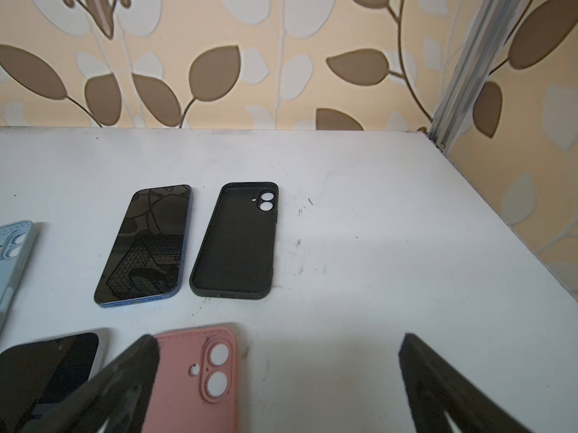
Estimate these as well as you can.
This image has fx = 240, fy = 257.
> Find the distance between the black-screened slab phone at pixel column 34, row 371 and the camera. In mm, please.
162 mm
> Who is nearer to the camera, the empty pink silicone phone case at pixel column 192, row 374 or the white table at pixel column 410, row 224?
the empty pink silicone phone case
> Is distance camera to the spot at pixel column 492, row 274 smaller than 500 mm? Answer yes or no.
yes
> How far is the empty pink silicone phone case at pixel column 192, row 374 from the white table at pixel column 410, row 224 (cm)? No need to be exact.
26 cm
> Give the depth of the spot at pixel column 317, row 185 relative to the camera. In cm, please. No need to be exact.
33 cm
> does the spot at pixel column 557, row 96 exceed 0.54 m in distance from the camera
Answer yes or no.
no
